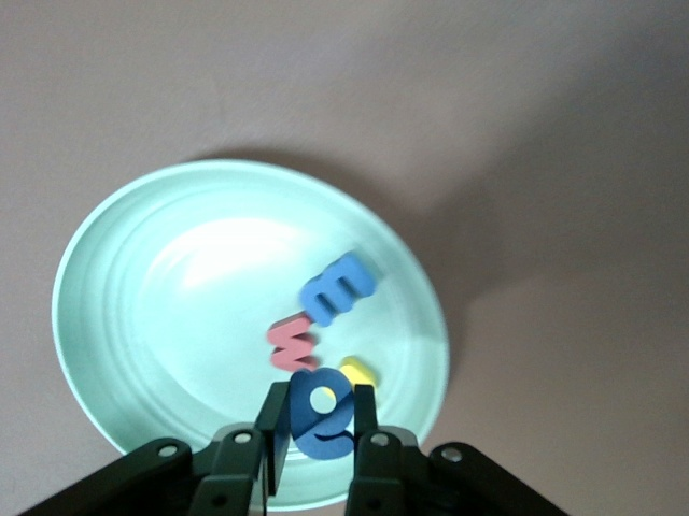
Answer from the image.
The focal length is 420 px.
What depth would a depth sensor at the camera report for the point at x=120, y=359?
=> 9.3 inches
Which of the two, the point at x=472, y=469 or the point at x=200, y=192, is further from the camera?
=> the point at x=200, y=192
Is the point at x=507, y=300 at less than 20 inches from the camera? Answer yes or no.
=> yes
How far does the camera sit from the point at x=415, y=221?
=> 8.0 inches
The point at x=394, y=334 from the point at x=120, y=359, distance?
=> 6.1 inches
Length of the straight line joining the point at x=528, y=104 and the point at x=200, y=192?
=> 6.0 inches
From the camera, how far is the point at x=394, y=334?
=> 8.5 inches
From this vantage point, how far off is the point at x=528, y=104?
=> 7.2 inches
